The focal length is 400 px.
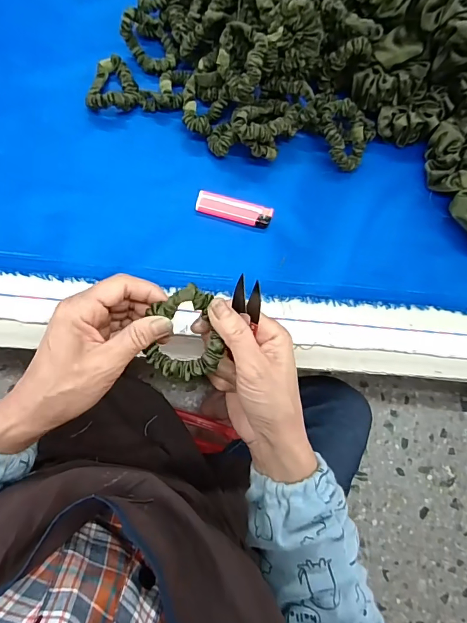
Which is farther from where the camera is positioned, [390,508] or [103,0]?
[390,508]

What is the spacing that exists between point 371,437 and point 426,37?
3.308 ft

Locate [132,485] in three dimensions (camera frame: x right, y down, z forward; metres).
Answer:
(-0.075, 0.129, 0.285)

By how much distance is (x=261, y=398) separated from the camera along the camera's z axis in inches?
10.83

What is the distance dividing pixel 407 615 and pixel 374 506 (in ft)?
0.965

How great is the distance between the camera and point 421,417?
1.234m

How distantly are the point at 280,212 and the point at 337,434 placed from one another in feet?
1.118

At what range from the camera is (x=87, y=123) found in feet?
1.447

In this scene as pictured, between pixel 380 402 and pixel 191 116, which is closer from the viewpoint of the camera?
pixel 191 116

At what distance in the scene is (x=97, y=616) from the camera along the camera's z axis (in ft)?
0.663

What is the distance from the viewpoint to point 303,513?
0.290 m

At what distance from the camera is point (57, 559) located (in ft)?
0.727

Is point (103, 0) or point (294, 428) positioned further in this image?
point (103, 0)

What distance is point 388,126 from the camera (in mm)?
470

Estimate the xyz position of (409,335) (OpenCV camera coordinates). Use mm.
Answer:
(181, 26, 423)

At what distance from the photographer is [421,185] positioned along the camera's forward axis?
48.3cm

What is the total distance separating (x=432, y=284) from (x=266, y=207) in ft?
0.651

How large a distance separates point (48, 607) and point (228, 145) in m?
0.419

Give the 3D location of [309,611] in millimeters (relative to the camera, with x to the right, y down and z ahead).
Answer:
(60, 236, 311)

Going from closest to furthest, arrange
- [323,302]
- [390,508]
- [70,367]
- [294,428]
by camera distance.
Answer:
[70,367], [294,428], [323,302], [390,508]

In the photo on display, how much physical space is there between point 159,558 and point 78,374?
0.122 m

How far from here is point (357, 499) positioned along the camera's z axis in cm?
113.5

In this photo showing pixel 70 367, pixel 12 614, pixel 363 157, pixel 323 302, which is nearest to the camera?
pixel 12 614
